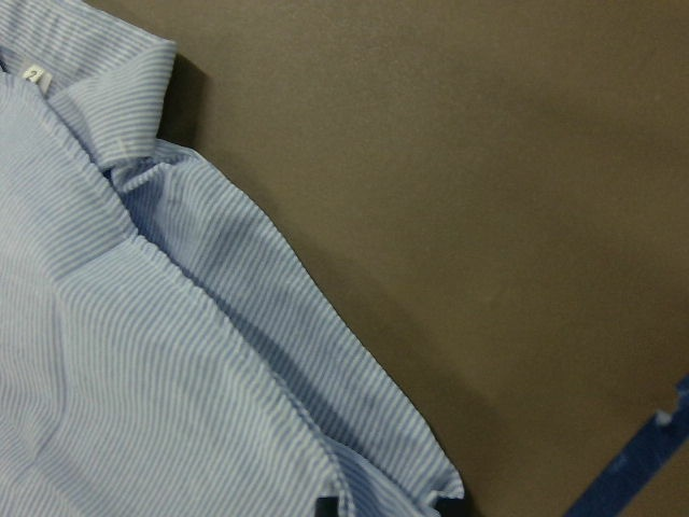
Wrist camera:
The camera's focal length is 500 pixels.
Q: The spot at column 500, row 226: less than 6.3 centimeters from camera? (Y/N)
A: N.
Q: What's the camera depth reading for the spot at column 382, row 483 in centimeters? Number only.
A: 14.5
Q: How far does the camera sit from the spot at column 560, row 170 in centimeters? Number only.
A: 14.5
Q: What depth would a depth sensor at the camera report for the spot at column 452, row 284 in centimeters? Number only.
A: 15.4
Q: Tell me the distance from the viewpoint to the spot at column 563, row 156. Give it in centimeters. Number only.
A: 14.5
Q: So how far away from us is the spot at column 142, row 305 in this picture in centimeters? Number only.
A: 16.0
Q: Can you tell how far the spot at column 641, row 209 is from the camera in centimeters? Number only.
A: 13.7
